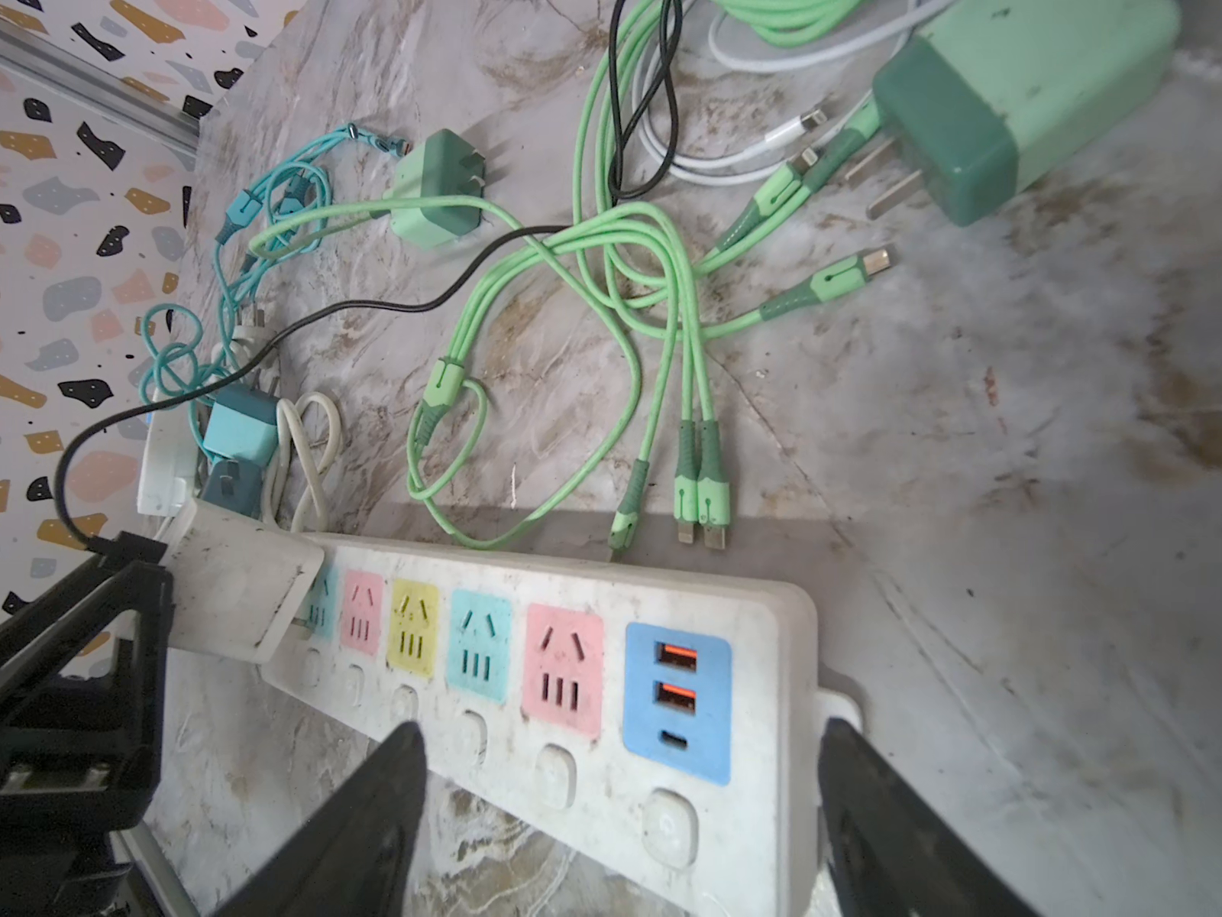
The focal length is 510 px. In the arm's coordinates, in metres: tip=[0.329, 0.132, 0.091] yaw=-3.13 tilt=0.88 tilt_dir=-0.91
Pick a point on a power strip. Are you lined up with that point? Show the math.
Power strip: pixel (611, 695)
Going straight down, the gripper lands at: (719, 705)
Offset right in the image ≈ -0.034 m
Offset up in the image ≈ -0.003 m
Image right, in the arm's axes = (cos(yaw), sin(yaw)) = (cos(-3.13), sin(-3.13)) = (-1.000, -0.012)
Image up, in the arm's axes = (-sin(yaw), cos(yaw)) = (0.012, -1.000)
Move = offset right · image right + offset up · image up = -0.034 · (-1.000, -0.012) + (-0.003) · (0.012, -1.000) = (0.034, 0.003) m
New position = tip + move = (0.329, 0.132) + (0.034, 0.003) = (0.363, 0.135) m
Distance to move = √(0.034² + 0.003²) = 0.034 m
Lined up (within 0.02 m)? 0.034 ≥ 0.02, so no
